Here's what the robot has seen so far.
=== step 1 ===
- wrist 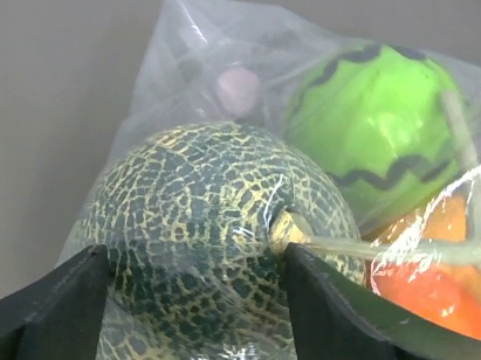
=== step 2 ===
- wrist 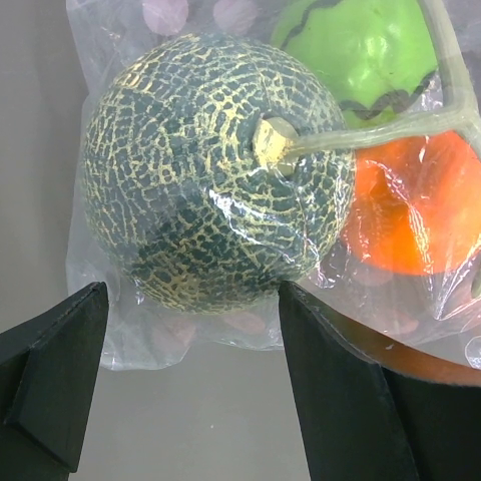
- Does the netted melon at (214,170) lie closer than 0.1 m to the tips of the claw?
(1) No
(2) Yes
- (2)
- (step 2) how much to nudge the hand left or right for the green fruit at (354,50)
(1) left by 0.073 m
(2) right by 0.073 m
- (2)
